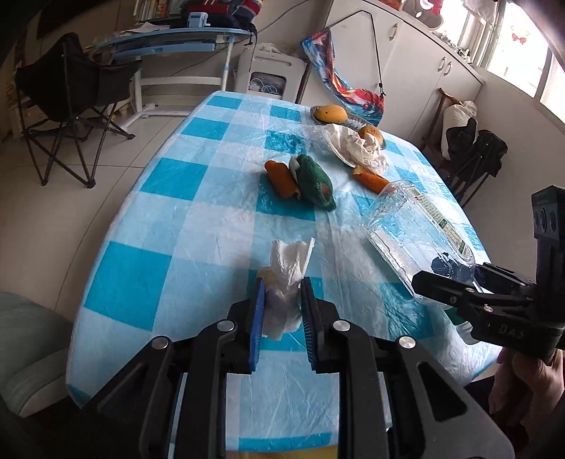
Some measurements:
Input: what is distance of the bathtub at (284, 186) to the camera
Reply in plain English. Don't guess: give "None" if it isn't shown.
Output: None
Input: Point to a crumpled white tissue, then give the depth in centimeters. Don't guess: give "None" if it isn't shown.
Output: (288, 268), 12.4 centimetres
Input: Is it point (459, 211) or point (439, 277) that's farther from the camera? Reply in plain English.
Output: Comparing how far point (459, 211) and point (439, 277) are from the camera, the farther is point (459, 211).
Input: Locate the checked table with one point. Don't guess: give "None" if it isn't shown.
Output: (198, 198)
